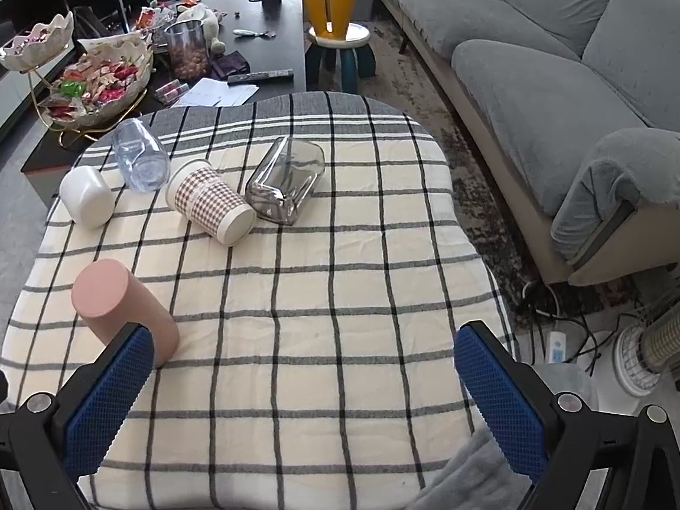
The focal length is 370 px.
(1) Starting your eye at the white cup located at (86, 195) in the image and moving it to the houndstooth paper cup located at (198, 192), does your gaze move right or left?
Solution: right
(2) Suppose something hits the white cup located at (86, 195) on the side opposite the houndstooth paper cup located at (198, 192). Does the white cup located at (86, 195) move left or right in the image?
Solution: right
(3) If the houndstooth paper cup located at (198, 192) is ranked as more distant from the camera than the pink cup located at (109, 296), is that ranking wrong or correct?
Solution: correct
